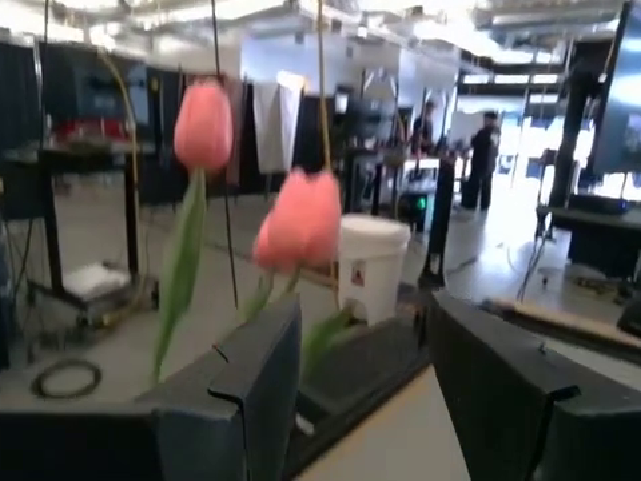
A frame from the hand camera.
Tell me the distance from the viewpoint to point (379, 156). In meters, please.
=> Point (379, 156) sits about 4.233 m away.
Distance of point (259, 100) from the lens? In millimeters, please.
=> That's 5651 mm.
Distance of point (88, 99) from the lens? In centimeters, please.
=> Approximately 217.2 cm.
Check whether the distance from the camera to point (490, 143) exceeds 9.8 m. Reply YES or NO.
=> NO
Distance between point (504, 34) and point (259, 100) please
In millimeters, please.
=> approx 3024 mm
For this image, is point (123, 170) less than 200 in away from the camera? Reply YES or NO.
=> YES
